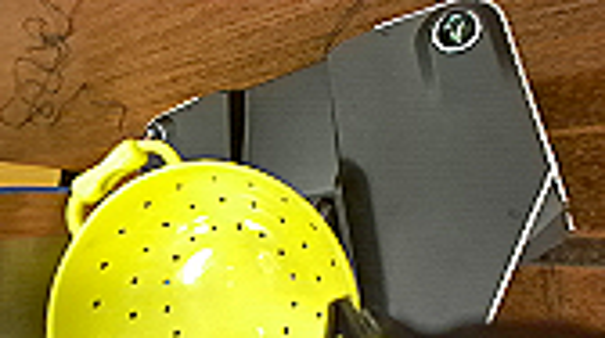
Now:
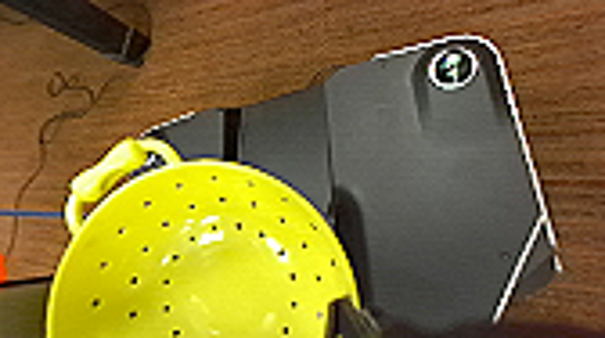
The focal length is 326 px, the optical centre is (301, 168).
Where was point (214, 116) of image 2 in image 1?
[218, 99]
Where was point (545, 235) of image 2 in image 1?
[556, 190]
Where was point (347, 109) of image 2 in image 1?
[350, 81]
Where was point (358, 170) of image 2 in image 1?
[364, 140]
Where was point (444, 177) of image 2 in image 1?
[450, 141]
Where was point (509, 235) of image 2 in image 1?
[518, 192]
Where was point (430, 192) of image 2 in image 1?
[436, 156]
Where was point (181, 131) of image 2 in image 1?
[186, 116]
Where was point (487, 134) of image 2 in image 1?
[493, 95]
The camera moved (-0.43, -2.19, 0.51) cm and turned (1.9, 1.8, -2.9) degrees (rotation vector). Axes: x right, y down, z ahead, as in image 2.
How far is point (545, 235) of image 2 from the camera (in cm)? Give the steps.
In image 1: (556, 190)
Lens distortion: small
With the camera's turn undone = (556, 190) rotated by (-1.9, -1.8, 2.9) degrees = (539, 213)
Parallax in y = 213 − 235 = -22 px
Pixels from centre = 213 − 168 = 45 px
Depth = (focal length × move down − pixels from centre × move ahead) ÷ parallax = (326 × (-2.19) − 45 × 0.51) ÷ (-22) = (-713.94 − 22.95) ÷ (-22) = -736.89 ÷ (-22) = 33.5 cm
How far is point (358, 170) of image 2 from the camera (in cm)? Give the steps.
In image 1: (364, 140)
Lens distortion: small
With the camera's turn undone = (364, 140) rotated by (-1.9, -1.8, 2.9) degrees = (354, 154)
Parallax in y = 154 − 170 = -16 px
Pixels from centre = 154 − 168 = -14 px
Depth = (focal length × move down − pixels from centre × move ahead) ÷ parallax = (326 × (-2.19) − (-14) × 0.51) ÷ (-16) = (-713.94 − (-7.14)) ÷ (-16) = -706.8 ÷ (-16) = 44.2 cm
